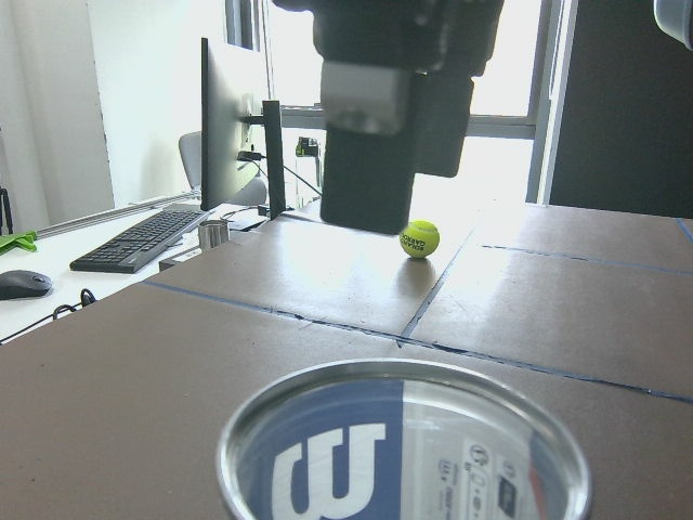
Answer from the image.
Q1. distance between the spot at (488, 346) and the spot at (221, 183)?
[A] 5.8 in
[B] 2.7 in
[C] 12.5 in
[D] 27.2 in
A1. D

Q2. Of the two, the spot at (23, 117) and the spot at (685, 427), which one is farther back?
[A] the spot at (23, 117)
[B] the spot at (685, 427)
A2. A

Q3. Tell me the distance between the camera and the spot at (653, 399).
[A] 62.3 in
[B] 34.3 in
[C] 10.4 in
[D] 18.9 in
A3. D

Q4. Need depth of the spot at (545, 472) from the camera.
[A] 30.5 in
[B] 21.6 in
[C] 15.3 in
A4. C

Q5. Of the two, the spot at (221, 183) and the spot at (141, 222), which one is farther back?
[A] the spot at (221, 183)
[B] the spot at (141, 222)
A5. B

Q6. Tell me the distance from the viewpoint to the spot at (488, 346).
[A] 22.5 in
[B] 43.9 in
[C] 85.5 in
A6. A

